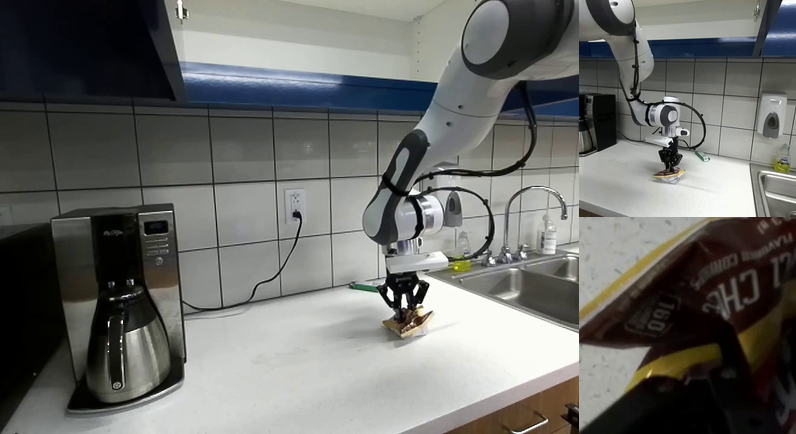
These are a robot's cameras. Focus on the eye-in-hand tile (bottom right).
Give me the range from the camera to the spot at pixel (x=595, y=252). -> about 20 cm
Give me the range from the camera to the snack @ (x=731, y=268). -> about 14 cm
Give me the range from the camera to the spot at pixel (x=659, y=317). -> about 15 cm
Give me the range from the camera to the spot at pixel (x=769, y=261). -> about 14 cm
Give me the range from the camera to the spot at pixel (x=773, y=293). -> about 15 cm
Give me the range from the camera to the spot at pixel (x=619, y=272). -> about 20 cm
